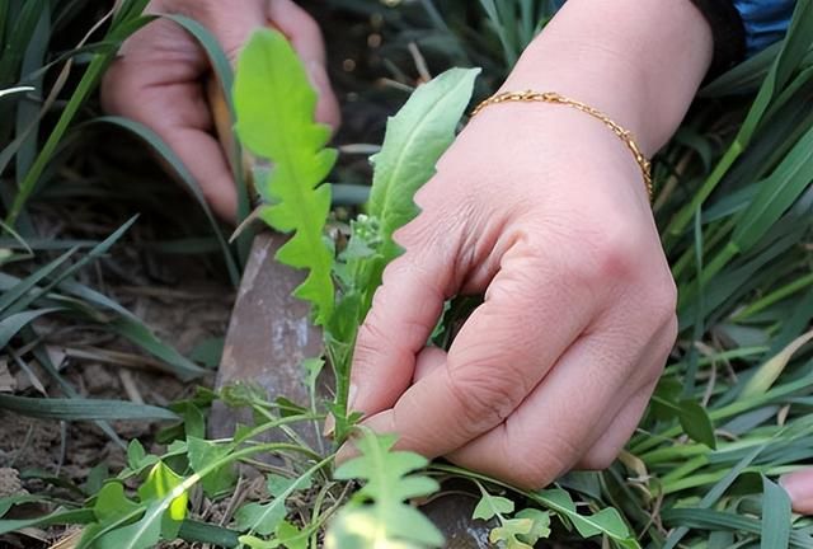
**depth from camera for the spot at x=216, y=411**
About 0.657 m

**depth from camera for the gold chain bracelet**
About 0.606 m

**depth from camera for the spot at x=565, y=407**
About 0.574 m

